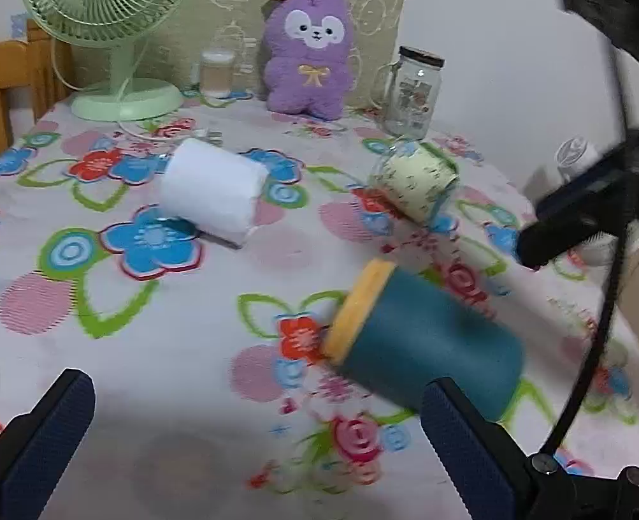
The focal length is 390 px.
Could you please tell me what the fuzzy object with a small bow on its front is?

It is a purple plush toy with a white face.

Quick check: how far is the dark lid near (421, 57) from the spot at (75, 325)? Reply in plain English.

The distance from the dark lid near (421, 57) to the spot at (75, 325) is 21.6 inches.

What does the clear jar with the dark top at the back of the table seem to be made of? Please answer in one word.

Glass

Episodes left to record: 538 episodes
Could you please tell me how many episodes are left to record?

There are 538 episodes left to record.

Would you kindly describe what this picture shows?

A robot gripper reaches over a table with a floral cloth, where several cups or containers lie on their sides near a jar, a plush toy and a green fan.

